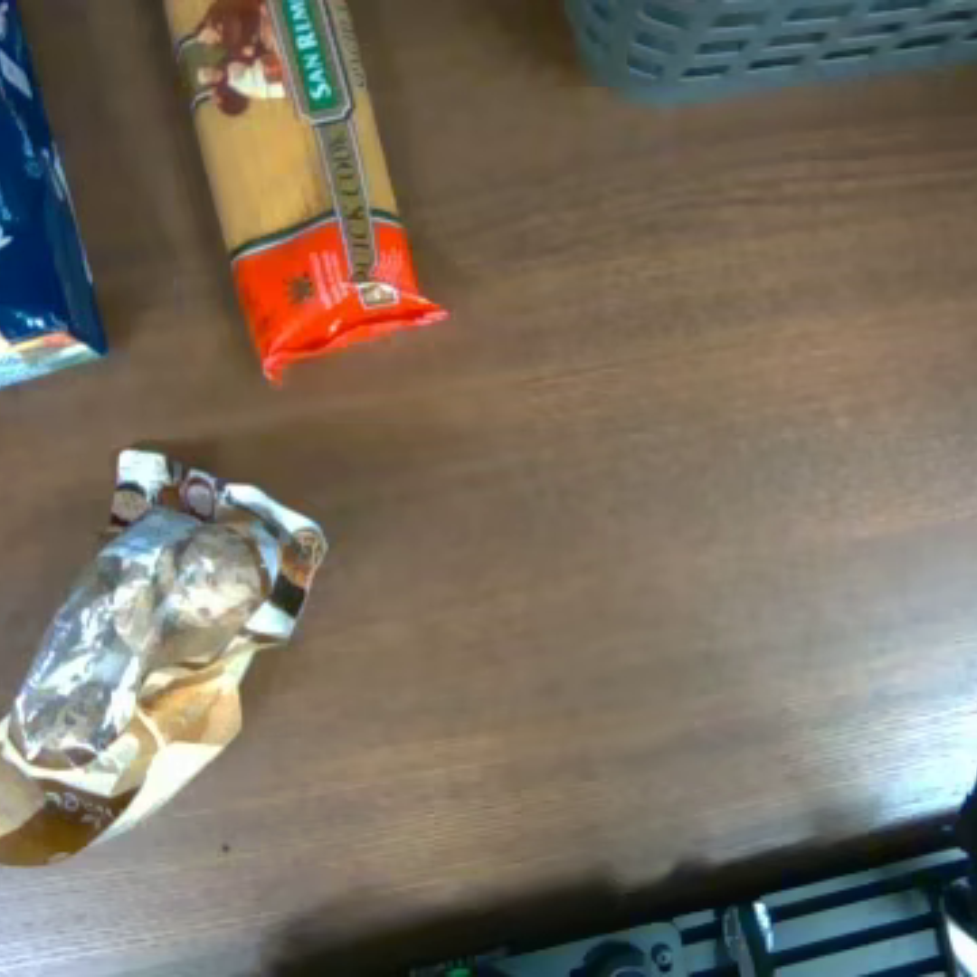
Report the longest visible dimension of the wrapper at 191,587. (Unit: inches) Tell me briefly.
Approximately 7.1 in.
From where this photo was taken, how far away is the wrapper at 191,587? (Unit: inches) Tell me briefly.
Roughly 14.2 in.
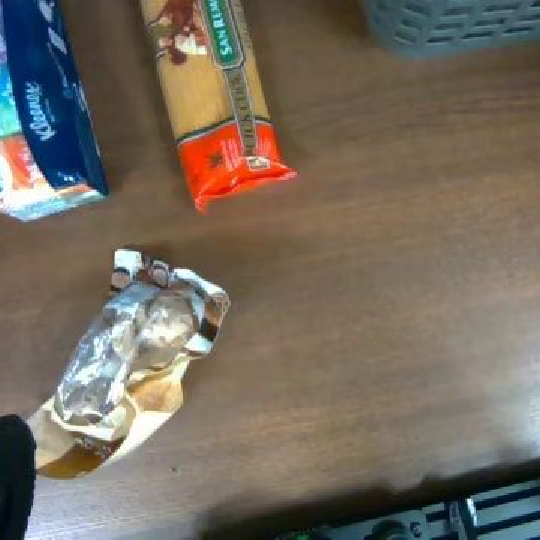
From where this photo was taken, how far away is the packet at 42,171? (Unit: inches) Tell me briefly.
Roughly 14.1 in.
